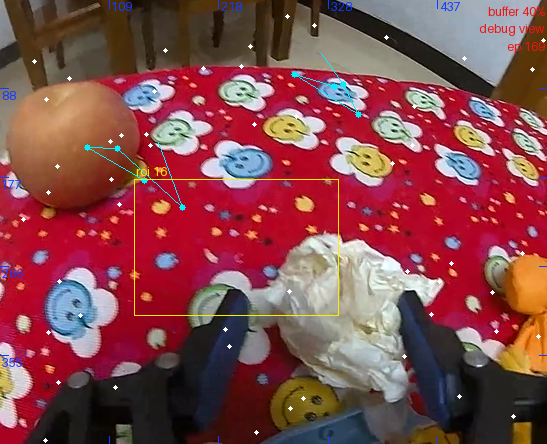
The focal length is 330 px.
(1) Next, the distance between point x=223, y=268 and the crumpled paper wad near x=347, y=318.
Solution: Roughly 6.6 cm
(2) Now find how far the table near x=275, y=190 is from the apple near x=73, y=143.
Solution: Roughly 10.7 cm
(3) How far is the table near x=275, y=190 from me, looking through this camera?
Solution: Roughly 17.2 cm
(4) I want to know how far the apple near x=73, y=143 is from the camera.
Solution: Roughly 13.1 cm
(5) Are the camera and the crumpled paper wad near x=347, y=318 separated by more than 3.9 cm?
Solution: Yes
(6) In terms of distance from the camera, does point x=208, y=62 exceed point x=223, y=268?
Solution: Yes
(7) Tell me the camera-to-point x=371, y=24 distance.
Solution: Roughly 157.3 cm
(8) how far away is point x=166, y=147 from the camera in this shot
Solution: Roughly 18.9 cm
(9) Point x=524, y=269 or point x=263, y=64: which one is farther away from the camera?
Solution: Point x=263, y=64
